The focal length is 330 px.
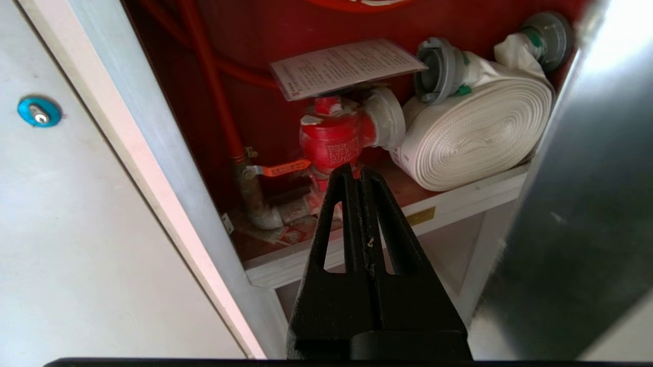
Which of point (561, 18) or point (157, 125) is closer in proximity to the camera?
point (157, 125)

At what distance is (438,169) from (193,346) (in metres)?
0.909

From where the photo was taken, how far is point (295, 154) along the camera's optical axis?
65.0 centimetres

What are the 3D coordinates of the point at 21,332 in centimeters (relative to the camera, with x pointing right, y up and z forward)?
(-69.9, -34.5, 74.8)

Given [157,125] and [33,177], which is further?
[33,177]

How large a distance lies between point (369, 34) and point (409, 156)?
22.0 cm

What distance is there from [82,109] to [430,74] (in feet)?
1.876

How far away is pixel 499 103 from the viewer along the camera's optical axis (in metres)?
0.581

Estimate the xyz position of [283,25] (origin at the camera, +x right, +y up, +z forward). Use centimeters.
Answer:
(-6.7, 23.8, 50.3)

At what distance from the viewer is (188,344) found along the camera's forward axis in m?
1.002

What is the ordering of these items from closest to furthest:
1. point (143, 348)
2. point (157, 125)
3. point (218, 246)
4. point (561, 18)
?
point (157, 125)
point (218, 246)
point (561, 18)
point (143, 348)

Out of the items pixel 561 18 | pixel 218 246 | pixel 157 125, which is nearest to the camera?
pixel 157 125

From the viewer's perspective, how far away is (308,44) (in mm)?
531

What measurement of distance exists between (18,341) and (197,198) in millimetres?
731

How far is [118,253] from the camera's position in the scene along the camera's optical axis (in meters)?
0.712

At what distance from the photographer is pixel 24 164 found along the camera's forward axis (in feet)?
1.774

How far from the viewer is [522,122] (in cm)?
62.0

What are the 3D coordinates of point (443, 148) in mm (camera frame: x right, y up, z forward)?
(209, 62, 601)

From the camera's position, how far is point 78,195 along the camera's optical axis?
606mm

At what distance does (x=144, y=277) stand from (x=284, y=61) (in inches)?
24.20

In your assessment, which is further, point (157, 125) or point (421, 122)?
point (421, 122)

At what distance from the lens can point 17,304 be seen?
697mm

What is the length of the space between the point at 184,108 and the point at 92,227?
348 millimetres
